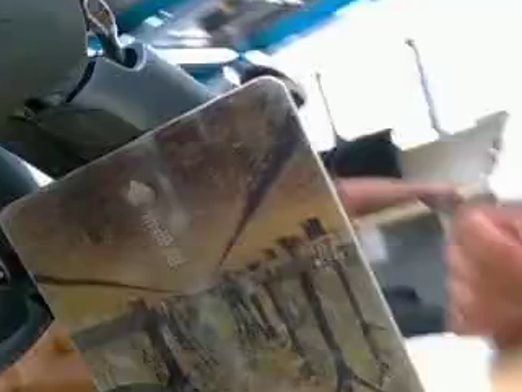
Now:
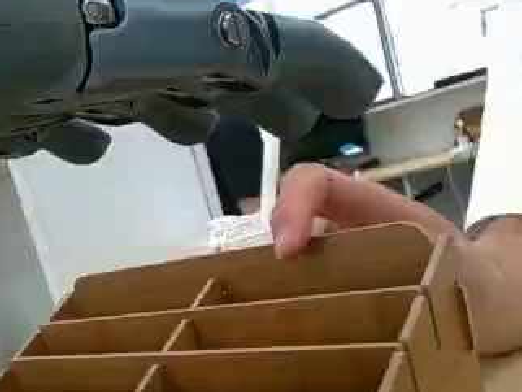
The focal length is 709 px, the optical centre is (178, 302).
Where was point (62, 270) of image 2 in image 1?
hidden
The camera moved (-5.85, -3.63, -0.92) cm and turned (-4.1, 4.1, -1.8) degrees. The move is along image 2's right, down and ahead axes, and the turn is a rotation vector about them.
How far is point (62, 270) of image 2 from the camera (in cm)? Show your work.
Match in image 1: hidden, so can't triangulate
Depth by eye ≈ 55.8 cm
